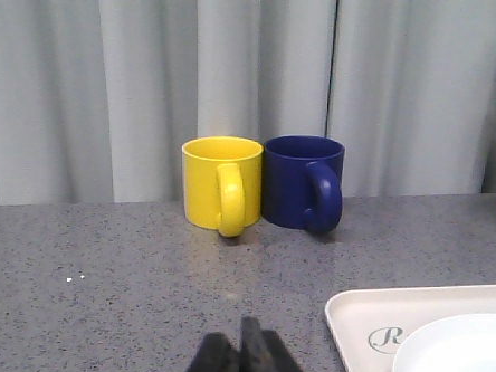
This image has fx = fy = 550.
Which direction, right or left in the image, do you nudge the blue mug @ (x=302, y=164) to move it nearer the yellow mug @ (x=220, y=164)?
Left
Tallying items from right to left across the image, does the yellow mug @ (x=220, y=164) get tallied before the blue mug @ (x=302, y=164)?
No
